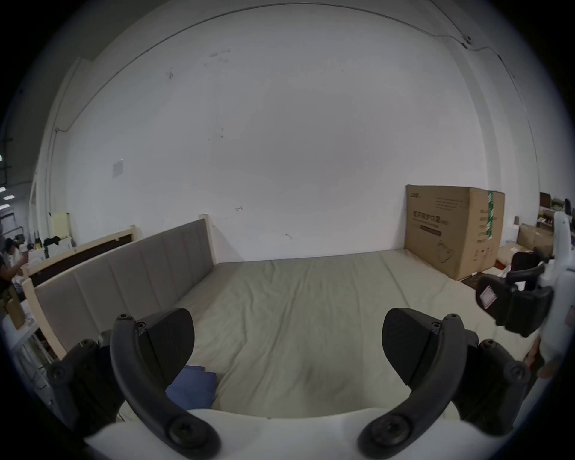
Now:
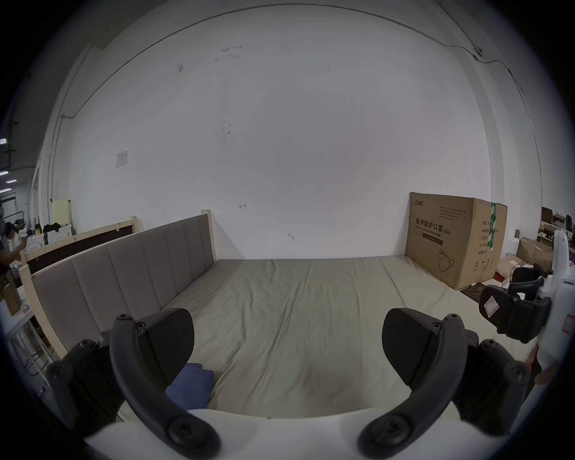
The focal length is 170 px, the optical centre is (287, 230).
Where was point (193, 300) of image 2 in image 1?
[194, 304]
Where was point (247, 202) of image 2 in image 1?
[243, 204]
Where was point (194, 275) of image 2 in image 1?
[194, 280]
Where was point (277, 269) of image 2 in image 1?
[276, 269]
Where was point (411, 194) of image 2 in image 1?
[407, 187]
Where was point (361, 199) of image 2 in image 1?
[356, 195]
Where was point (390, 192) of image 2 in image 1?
[385, 186]
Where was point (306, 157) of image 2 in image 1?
[299, 157]
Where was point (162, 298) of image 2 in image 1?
[164, 304]
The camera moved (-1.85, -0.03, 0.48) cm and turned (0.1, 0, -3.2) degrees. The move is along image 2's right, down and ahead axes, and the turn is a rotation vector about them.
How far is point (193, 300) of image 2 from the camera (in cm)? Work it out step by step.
In image 1: (194, 304)
Lens distortion: too large to triangulate
Depth ~ 68.5 cm
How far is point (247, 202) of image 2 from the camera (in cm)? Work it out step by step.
In image 1: (243, 204)
Lens distortion: small
Corrected for the turn = (243, 204) rotated by (-0.1, 0, 3.2) degrees = (245, 202)
Shift in x = 245 - 247 = -2 px, too small to triangulate
Depth ~ 114.4 cm
